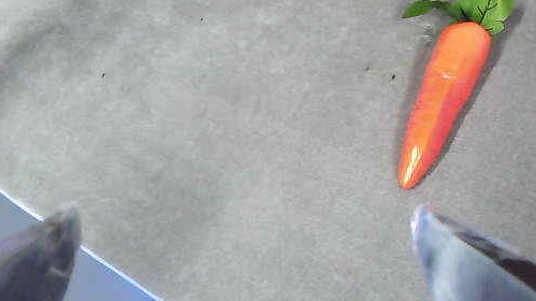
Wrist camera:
[request] How far do the fingertips need to slide left or right to match up with the carrot? Round it. Reply in plain English.
[reply] Laterally, the carrot lies away from the gripper tips by 19 centimetres right.
[request] Where is the carrot vertically relative to where my hand is pointing, in the wrist camera image? Round it. Reply in plain English.
[reply] The vertical component of the carrot's offset from the gripper axis, in the wrist image, is 2 centimetres up.
[request] Along the line the hand is pointing, how far ahead of the fingertips does the carrot lie? Round it. Reply in plain English.
[reply] Moving straight along its axis, the tool tip reaches the level of the carrot after 28 centimetres.
